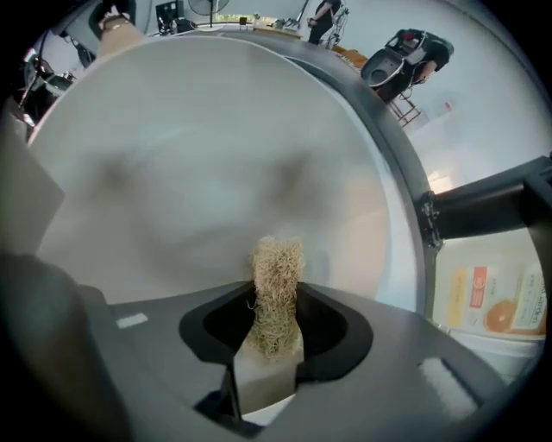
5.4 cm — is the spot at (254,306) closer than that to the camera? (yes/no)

No

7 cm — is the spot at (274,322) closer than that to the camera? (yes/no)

No

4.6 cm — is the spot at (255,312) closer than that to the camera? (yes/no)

No

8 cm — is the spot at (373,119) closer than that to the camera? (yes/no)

No

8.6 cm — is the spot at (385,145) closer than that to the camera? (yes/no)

No

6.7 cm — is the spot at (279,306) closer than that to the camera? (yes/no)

No

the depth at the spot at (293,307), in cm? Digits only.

9.5

